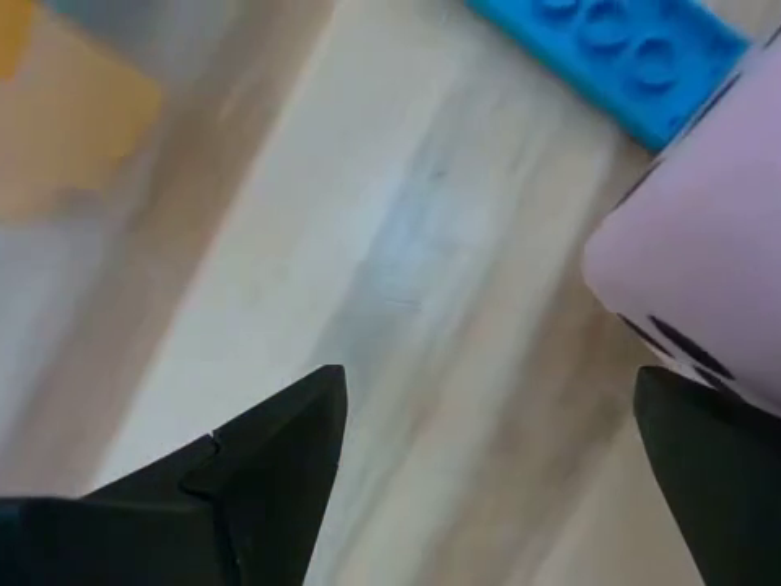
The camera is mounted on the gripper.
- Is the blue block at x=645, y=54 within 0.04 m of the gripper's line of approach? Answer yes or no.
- no
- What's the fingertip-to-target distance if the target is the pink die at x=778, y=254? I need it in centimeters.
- approx. 6.1 cm
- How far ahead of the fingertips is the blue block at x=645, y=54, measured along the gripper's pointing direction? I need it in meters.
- approx. 0.054 m
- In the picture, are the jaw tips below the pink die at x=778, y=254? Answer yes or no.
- yes
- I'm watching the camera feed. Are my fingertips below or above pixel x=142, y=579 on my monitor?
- above
